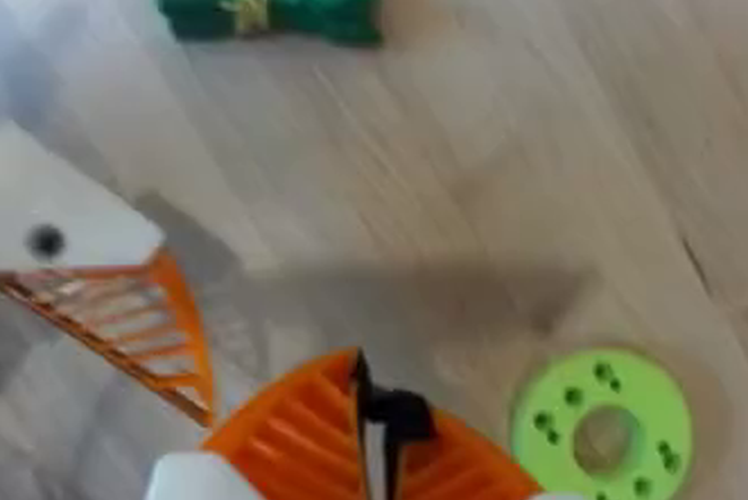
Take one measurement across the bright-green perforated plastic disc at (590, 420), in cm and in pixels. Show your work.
True size ≈ 9.3 cm
Endpoints: (531, 381), (684, 482)
Size in the image = √((684 − 531)² + (482 − 381)²) = 183 px
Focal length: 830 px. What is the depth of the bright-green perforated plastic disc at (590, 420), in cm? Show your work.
Depth = focal length × true size ÷ size in the image = 830 × 9.3 ÷ 183 = 42.2 cm
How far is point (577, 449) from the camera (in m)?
0.420
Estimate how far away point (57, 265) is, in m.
0.231
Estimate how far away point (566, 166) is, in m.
0.410
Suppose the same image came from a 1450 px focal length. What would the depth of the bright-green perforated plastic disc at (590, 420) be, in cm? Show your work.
Depth = focal length × true size ÷ size in the image = 1450 × 9.3 ÷ 183 = 73.7 cm
